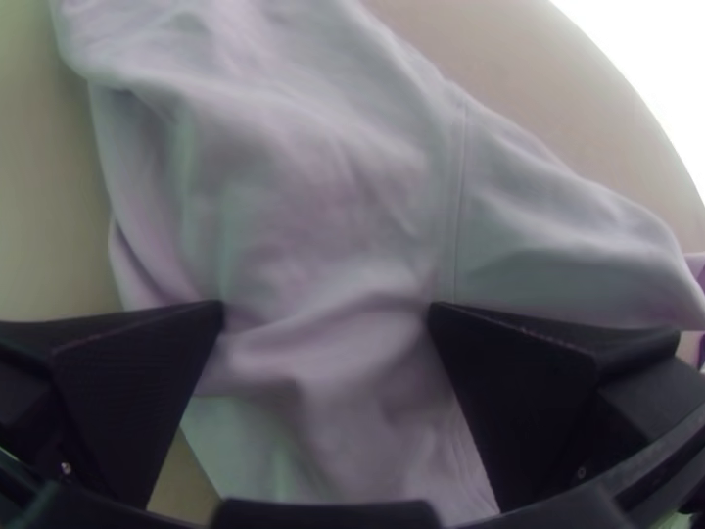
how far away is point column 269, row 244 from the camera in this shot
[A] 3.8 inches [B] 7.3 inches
[A] 3.8 inches
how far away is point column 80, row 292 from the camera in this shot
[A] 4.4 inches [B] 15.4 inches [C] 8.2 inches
[A] 4.4 inches
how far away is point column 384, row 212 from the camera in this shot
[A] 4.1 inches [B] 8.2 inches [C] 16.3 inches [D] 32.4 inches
[A] 4.1 inches
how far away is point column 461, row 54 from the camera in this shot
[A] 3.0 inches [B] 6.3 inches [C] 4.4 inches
[B] 6.3 inches
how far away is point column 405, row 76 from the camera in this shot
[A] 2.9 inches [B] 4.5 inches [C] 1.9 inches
[B] 4.5 inches
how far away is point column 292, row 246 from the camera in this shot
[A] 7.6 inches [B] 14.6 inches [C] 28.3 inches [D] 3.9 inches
[D] 3.9 inches
